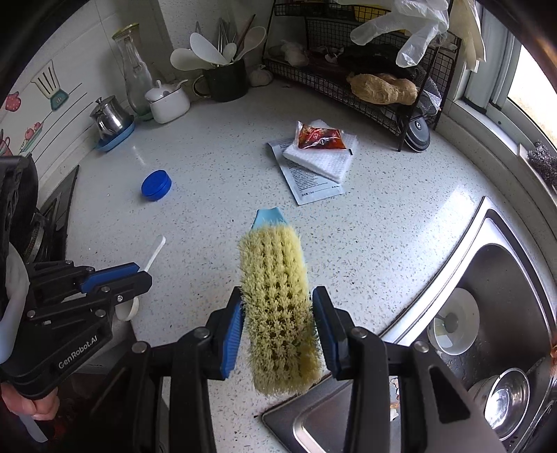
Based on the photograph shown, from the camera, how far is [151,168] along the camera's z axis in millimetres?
322

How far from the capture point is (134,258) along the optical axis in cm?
23.3

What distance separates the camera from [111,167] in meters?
0.35

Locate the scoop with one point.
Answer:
(155,251)

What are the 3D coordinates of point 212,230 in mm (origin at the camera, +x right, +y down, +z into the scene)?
(-81, -8, 244)

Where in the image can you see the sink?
(487, 296)

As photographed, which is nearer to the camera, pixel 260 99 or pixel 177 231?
pixel 177 231

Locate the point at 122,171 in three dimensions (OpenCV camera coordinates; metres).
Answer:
(-0.327, -0.137, 0.335)

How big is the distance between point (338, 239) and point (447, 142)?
0.34 metres

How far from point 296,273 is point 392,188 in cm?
21.8

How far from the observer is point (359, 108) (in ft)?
1.00

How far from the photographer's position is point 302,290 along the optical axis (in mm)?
111

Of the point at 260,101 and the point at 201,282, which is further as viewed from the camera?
the point at 260,101

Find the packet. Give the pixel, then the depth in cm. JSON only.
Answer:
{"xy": [320, 134], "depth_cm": 27.5}

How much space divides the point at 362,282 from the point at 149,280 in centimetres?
21.4

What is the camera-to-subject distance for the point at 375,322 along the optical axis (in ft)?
0.59

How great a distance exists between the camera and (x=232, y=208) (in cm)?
25.6

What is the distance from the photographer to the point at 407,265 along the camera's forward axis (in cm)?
20.3

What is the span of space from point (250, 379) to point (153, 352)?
0.426ft

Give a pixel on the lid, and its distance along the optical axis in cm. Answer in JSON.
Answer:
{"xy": [156, 185], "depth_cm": 27.0}

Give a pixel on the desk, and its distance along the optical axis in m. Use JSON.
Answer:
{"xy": [383, 244], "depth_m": 0.217}

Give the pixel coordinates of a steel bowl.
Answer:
(505,401)

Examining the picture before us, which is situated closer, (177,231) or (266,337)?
(266,337)
